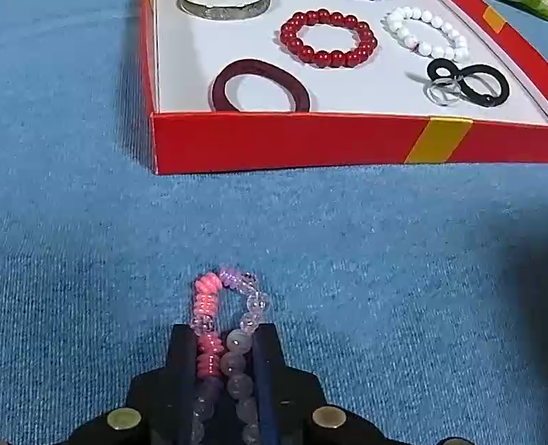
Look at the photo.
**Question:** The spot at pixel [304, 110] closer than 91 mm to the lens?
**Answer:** no

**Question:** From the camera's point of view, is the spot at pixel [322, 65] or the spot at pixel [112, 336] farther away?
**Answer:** the spot at pixel [322, 65]

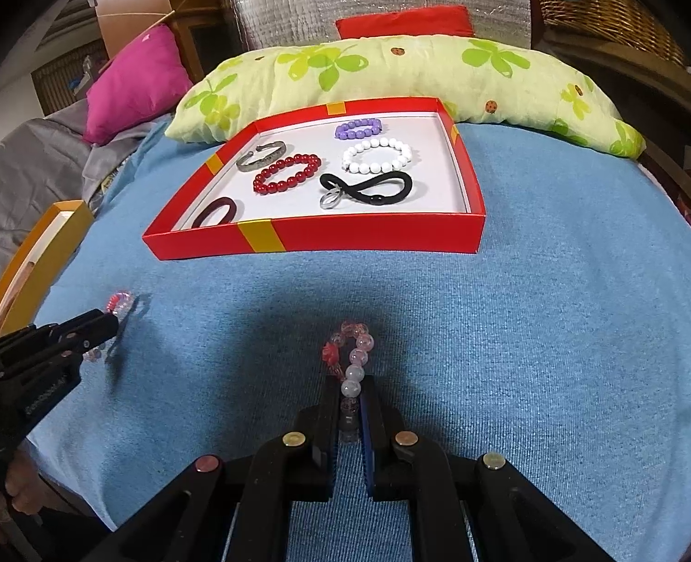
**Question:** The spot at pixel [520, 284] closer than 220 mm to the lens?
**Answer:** yes

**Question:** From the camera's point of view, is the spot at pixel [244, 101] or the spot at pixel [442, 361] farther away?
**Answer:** the spot at pixel [244, 101]

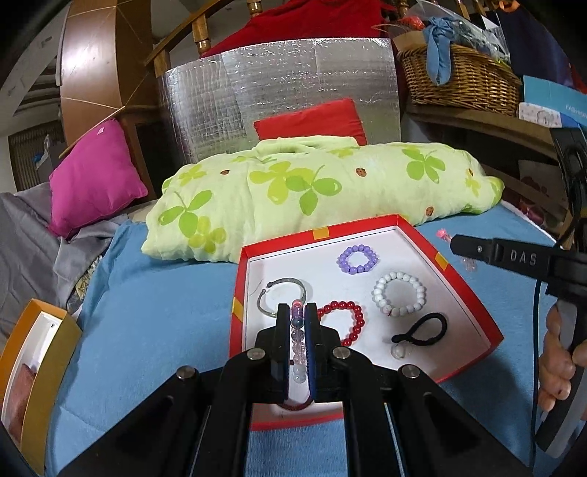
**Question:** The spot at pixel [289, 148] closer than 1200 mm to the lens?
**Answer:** yes

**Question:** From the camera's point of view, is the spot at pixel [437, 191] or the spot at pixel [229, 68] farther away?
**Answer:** the spot at pixel [229, 68]

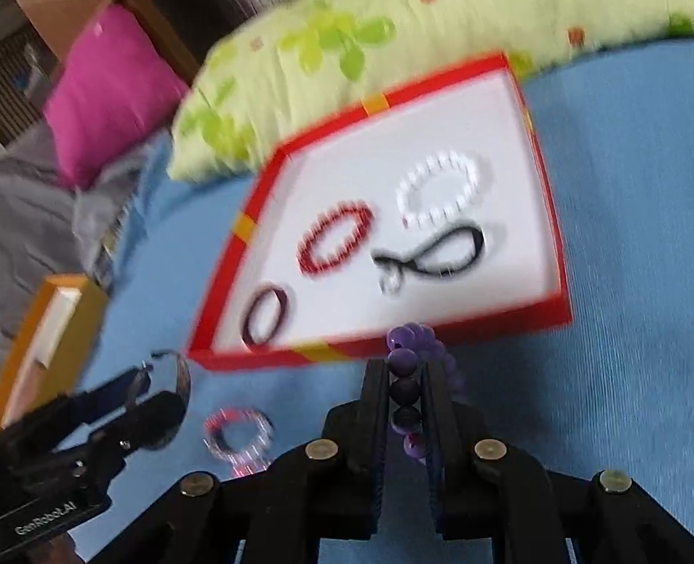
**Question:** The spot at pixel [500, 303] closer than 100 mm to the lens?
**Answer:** no

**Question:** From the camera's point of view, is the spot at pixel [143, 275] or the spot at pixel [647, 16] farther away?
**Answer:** the spot at pixel [143, 275]

